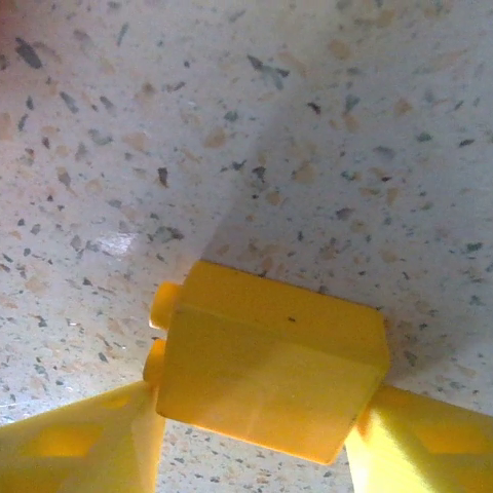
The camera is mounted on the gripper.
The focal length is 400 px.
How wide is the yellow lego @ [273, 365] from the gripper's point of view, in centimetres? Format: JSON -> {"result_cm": 3.9}
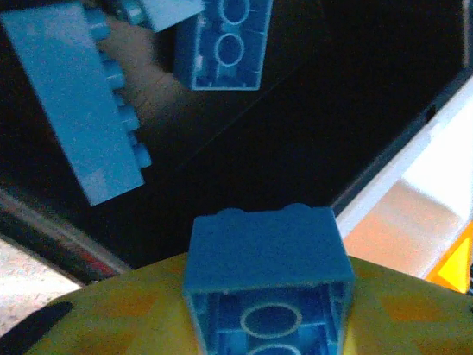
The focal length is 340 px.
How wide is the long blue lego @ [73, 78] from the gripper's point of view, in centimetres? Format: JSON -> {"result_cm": 2.3}
